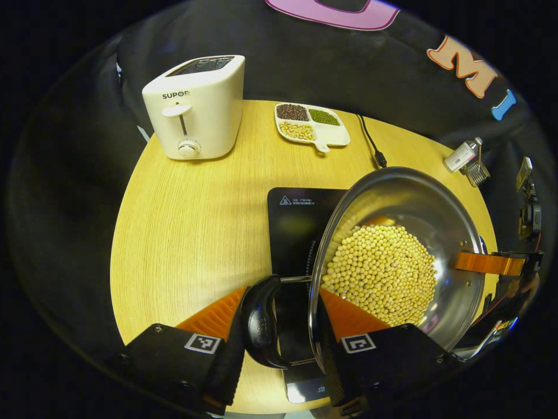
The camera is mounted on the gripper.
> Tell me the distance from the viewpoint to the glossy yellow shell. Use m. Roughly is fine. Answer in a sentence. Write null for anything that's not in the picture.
null
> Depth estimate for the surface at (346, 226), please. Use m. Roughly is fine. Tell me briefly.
Looks like 0.17 m.
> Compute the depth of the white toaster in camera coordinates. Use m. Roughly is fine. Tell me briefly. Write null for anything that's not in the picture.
About 0.18 m.
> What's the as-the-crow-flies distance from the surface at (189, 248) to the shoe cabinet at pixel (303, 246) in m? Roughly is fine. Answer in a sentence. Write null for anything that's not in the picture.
null
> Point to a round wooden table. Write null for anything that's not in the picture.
(188, 221)
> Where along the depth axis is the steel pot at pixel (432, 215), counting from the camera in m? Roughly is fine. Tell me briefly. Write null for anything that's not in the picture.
0.18 m, roughly.
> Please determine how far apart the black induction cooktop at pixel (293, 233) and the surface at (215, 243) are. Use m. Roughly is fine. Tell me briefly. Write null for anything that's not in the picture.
Close to 0.09 m.
